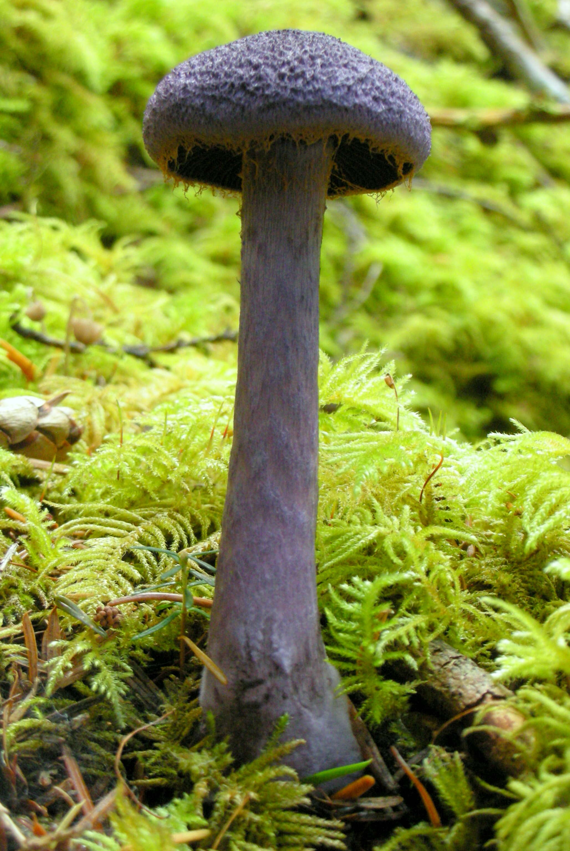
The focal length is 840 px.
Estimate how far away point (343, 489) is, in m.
0.186
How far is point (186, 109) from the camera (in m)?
0.134
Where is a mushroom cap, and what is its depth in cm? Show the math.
Position in the image: (288, 109)
Edges: (148, 106), (426, 117)
Size in the image = √((426 − 148)² + (117 − 106)²) = 278 px
Real size ≈ 4.4 cm
Depth = focal length × real size ÷ size in the image = 840 × 4.4 ÷ 278 = 13.3 cm
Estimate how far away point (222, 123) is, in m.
0.132
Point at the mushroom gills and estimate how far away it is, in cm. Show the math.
Position in the image: (341, 179)
Edges: (168, 165), (413, 170)
Size in the image = √((413 − 168)² + (170 − 165)²) = 245 px
Real size ≈ 4.8 cm
Depth = focal length × real size ÷ size in the image = 840 × 4.8 ÷ 245 = 16.5 cm
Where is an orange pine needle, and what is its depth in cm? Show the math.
Position in the image: (419, 788)
Edges: (392, 745), (441, 825)
Size in the image = √((441 − 392)² + (825 − 745)²) = 94 px
Real size ≈ 1.5 cm
Depth = focal length × real size ÷ size in the image = 840 × 1.5 ÷ 94 = 13.4 cm
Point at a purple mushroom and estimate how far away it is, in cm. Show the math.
Position in the image: (271, 499)
Edges: (287, 30), (292, 760)
Size in the image = √((292 − 287)² + (760 − 30)²) = 730 px
Real size ≈ 12.6 cm
Depth = focal length × real size ÷ size in the image = 840 × 12.6 ÷ 730 = 14.5 cm
